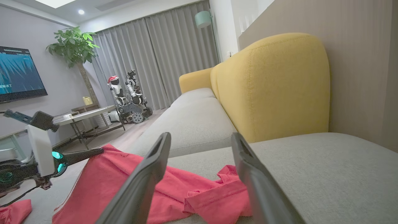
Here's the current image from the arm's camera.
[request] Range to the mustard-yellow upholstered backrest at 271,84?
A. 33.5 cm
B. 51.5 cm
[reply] B.
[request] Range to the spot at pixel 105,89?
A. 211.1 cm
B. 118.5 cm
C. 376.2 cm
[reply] C.
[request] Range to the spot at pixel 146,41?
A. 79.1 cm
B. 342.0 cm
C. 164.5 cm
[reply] B.
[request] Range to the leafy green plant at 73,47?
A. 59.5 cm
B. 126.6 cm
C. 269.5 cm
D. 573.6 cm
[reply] C.
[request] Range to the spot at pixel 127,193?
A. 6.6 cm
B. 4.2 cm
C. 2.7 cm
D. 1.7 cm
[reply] A.
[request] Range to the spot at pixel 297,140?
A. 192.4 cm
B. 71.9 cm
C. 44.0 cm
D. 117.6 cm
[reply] C.
